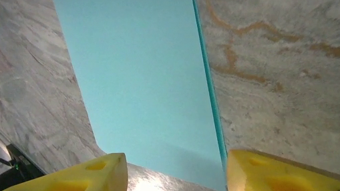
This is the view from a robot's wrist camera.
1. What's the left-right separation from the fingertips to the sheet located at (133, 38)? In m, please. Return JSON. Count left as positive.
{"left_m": 0.019}
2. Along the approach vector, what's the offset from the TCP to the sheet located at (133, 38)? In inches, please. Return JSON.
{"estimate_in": 1.6}
